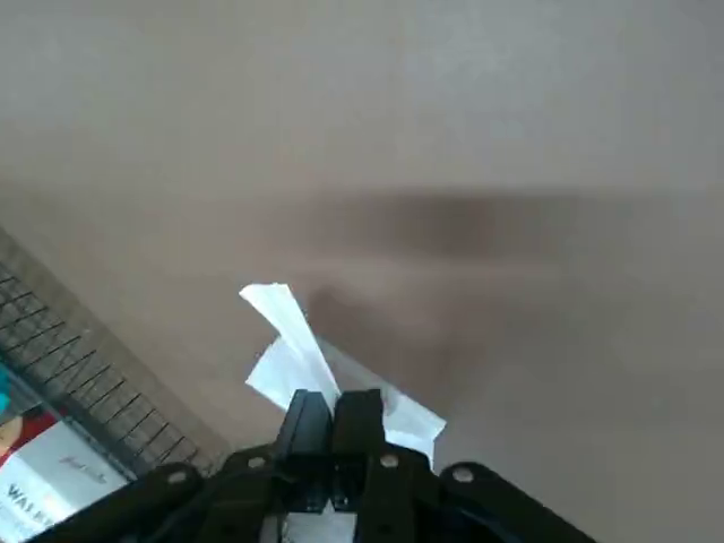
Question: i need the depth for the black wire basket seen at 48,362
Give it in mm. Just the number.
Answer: 301

